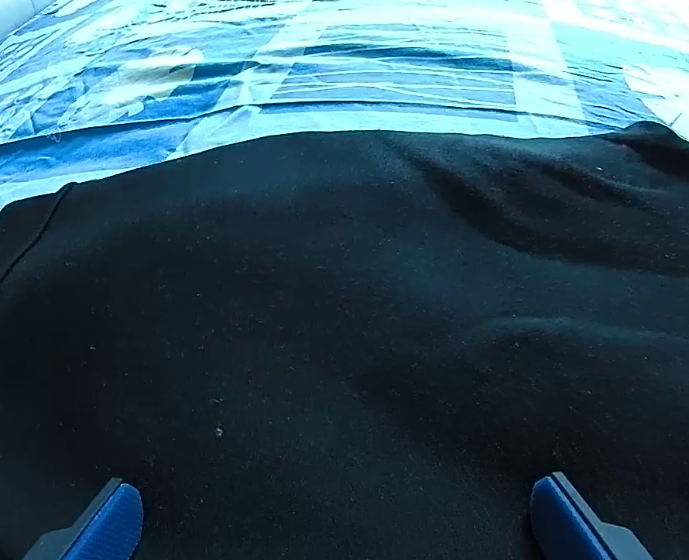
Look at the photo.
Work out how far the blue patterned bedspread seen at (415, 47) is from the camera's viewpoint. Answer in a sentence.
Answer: Seen from the camera, the blue patterned bedspread seen at (415, 47) lies at a depth of 30.5 cm.
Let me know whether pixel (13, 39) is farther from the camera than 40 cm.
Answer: Yep.
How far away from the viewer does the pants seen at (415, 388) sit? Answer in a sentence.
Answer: From the lens, the pants seen at (415, 388) is about 11.5 cm away.
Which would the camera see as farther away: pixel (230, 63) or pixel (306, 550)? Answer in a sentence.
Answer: Of the two, pixel (230, 63) and pixel (306, 550), the farther is pixel (230, 63).
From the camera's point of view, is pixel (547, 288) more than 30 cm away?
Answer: Nope.
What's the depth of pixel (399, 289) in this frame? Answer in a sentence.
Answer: The distance from the camera to pixel (399, 289) is 13.5 cm.
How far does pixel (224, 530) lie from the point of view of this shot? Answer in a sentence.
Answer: Relative to the camera, pixel (224, 530) sits at a depth of 9.5 cm.
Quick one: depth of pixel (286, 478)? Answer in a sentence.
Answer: Seen from the camera, pixel (286, 478) lies at a depth of 10.2 cm.
